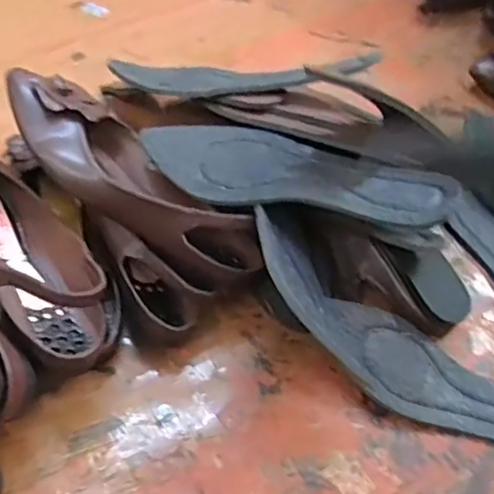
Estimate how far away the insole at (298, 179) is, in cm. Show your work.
Opposite edges: (150, 156), (459, 192)
Real size: about 26.0 cm
Size in pixels = sqrt((459 - 150)^2 + (192 - 156)^2) = 311 px
Focal length: about 610 px
Depth = focal length * real size / size in pixels = 610 * 26.0 / 311 = 51.0 cm
